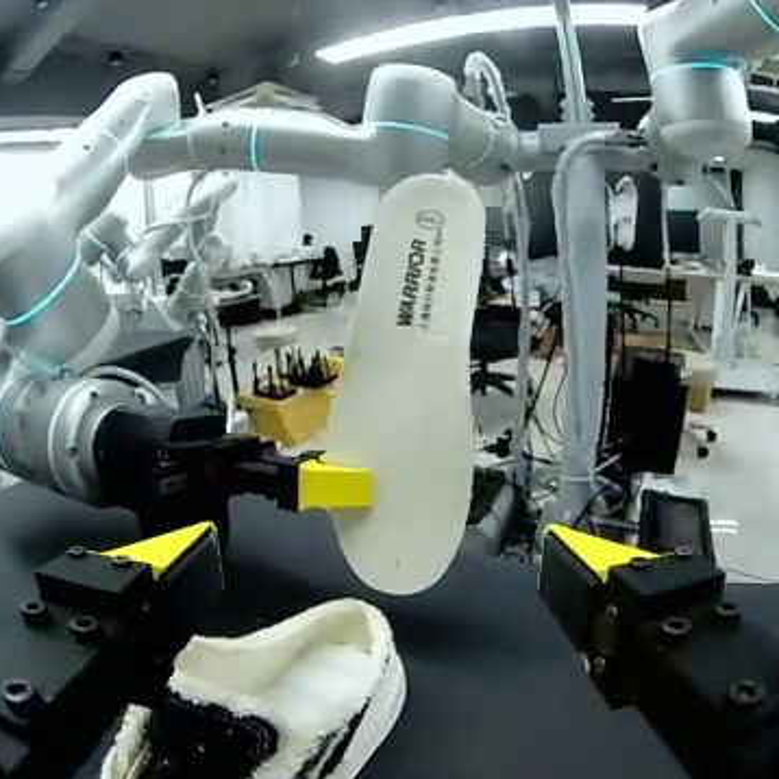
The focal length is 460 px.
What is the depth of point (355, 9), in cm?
337.3
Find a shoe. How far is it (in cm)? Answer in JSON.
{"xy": [303, 690], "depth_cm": 22.1}
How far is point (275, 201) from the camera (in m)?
5.935
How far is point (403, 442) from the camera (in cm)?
25.2
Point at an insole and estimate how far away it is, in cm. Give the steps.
Location: (401, 414)
Edges: (341, 381), (469, 387)
Size in pixels = √((469 − 341)² + (387 − 381)²) = 128 px
Actual size ≈ 7.2 cm
Depth = focal length × actual size / size in pixels = 460 × 7.2 / 128 = 25.9 cm
